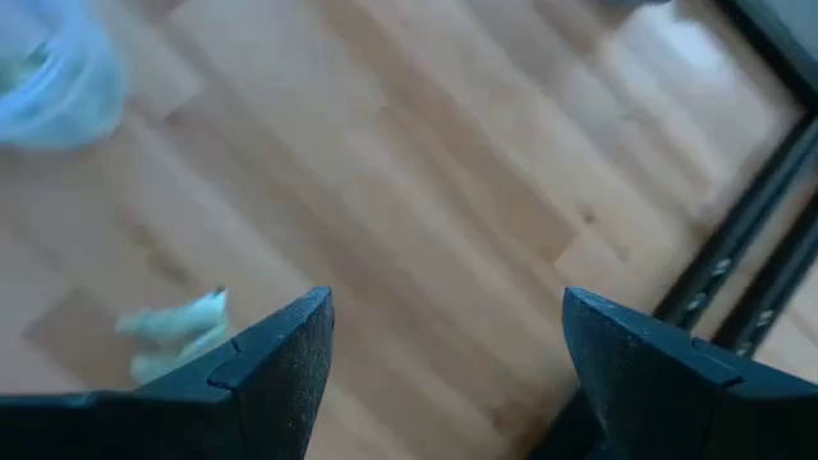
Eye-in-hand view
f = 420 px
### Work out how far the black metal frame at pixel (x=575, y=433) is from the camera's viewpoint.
292mm

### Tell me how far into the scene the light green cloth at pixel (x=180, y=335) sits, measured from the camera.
253mm

